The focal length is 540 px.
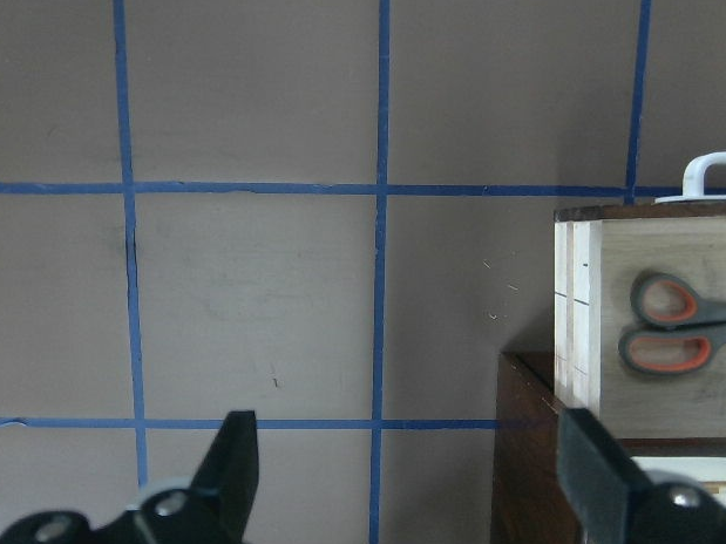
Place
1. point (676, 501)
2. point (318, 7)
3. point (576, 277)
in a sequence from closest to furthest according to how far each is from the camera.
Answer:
point (676, 501) → point (576, 277) → point (318, 7)

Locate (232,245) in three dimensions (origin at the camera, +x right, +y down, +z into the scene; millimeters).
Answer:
(-126, -26, 526)

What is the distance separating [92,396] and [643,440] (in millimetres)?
498

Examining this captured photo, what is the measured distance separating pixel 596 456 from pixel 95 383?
1.732 feet

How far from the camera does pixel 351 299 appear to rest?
0.533 m

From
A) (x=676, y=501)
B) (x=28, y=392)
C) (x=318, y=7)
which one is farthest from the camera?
(x=28, y=392)

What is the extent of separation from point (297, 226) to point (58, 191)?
0.231m

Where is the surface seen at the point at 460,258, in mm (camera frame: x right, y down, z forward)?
(95, -13, 531)

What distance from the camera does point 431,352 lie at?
1.775 ft

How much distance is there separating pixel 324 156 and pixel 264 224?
87mm

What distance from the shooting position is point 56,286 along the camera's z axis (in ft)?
1.736

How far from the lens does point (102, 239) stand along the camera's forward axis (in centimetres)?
52.5

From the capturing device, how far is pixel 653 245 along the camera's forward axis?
0.405 m

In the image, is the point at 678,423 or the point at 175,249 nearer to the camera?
the point at 678,423

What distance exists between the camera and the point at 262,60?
50.8cm

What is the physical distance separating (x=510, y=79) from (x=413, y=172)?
5.02 inches

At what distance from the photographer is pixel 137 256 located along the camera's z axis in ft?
1.728

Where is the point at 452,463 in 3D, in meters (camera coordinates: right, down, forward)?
(0.091, 0.196, 0.554)

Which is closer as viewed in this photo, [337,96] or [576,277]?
[576,277]

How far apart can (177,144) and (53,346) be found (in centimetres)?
23.4

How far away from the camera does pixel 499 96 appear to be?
0.515 m

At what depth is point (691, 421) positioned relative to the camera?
0.411 metres
